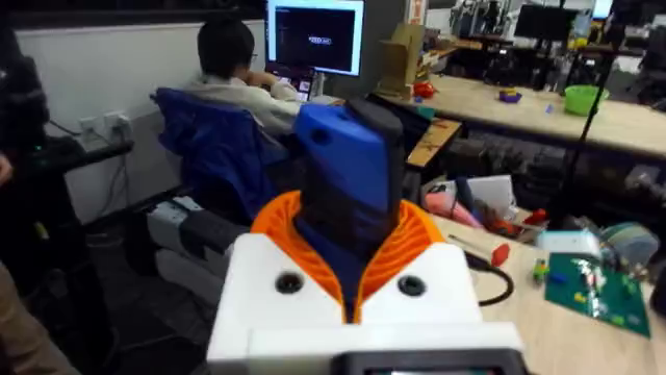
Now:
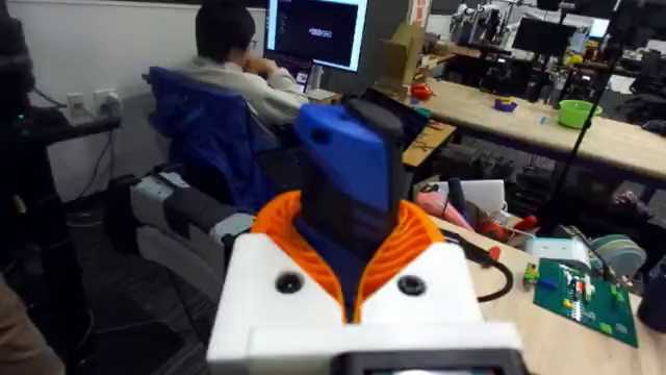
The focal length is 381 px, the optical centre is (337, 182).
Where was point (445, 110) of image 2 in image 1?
[449, 107]
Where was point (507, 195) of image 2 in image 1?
[516, 188]
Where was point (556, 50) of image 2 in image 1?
[559, 35]
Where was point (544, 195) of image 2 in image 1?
[556, 185]
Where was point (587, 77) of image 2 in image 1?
[591, 61]
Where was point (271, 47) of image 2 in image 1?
[272, 58]
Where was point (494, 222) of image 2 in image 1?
[503, 218]
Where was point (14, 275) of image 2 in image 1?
[39, 299]
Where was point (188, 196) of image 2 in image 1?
[202, 219]
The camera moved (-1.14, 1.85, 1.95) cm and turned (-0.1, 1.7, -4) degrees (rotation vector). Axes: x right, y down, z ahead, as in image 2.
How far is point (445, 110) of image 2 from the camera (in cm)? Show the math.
Match in image 1: (449, 107)
Lens distortion: small
With the camera's turn undone = (449, 107) rotated by (0.1, -1.7, 4) degrees = (442, 114)
Disparity in y = 114 − 110 = 4 px, too small to triangulate
Depth by eye ≈ 223.9 cm
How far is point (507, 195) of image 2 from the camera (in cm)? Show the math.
Match in image 1: (516, 188)
Lens distortion: small
With the camera's turn undone = (516, 188) rotated by (0.1, -1.7, 4) degrees = (502, 199)
Disparity in x = 502 − 507 = -5 px, too small to triangulate
Depth by eye ≈ 240.2 cm
